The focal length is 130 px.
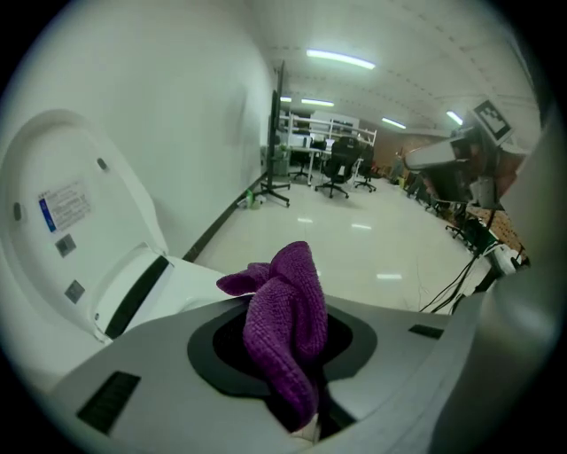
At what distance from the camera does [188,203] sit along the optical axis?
2.869 feet

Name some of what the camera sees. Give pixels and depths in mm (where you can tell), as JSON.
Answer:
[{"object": "cloth", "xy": [288, 310], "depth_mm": 67}, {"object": "lid", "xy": [63, 205]}]

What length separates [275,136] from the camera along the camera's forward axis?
173.0cm

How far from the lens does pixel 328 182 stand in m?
2.85

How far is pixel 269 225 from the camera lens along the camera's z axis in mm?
1549

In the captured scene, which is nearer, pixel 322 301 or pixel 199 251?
pixel 322 301

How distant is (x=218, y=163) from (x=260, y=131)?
1706mm

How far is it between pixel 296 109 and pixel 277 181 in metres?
3.69

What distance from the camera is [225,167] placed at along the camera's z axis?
4.434 feet

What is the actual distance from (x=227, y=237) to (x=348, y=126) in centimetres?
578.7

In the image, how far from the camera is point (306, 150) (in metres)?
2.69

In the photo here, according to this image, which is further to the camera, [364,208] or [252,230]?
[364,208]

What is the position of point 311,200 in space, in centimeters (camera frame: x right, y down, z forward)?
(51.6, -40.4, 225.8)

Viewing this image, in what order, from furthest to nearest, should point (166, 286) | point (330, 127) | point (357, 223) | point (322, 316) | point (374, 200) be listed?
point (330, 127)
point (374, 200)
point (357, 223)
point (166, 286)
point (322, 316)

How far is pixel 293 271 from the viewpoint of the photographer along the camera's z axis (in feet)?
0.27

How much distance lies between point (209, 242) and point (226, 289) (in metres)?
1.31

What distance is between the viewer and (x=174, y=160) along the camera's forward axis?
66.2cm

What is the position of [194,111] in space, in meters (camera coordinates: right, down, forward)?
(-0.636, -0.825, 0.693)
